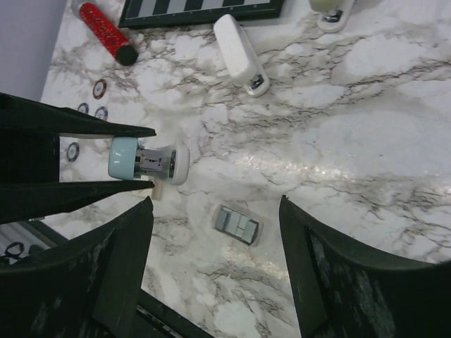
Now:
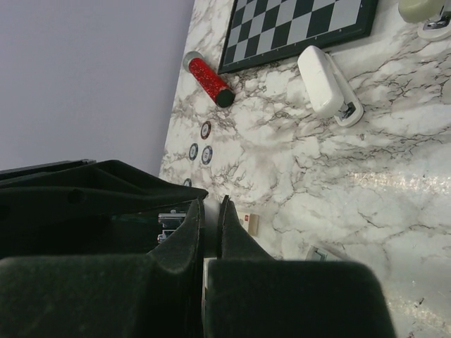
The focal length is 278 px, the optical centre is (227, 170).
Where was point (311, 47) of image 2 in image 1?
[228, 16]
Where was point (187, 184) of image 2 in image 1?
[74, 147]
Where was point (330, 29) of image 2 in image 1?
[245, 3]
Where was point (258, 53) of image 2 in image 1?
[169, 12]
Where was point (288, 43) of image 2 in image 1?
[203, 8]
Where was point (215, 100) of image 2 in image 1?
[116, 56]
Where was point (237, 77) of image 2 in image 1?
[141, 35]
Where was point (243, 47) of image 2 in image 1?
[151, 2]
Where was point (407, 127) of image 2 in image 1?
[304, 101]
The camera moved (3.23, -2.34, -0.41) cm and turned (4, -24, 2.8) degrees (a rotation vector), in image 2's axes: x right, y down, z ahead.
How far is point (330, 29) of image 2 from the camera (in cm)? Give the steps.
Match in image 1: (245, 3)
Lens distortion: small
Without the rotation = (245, 3) rotated by (-4, 24, -2.8) degrees = (360, 7)
Parallax in x = 360 - 330 = 30 px
Pixels from centre = 360 - 227 = 133 px
Depth = (focal length * move right - pixels from centre * move ahead) / parallax = (278 * 3.23 - 133 * (-0.41)) / 30 = (897.94 - (-54.53)) / 30 = 952.47 / 30 = 31.7 cm
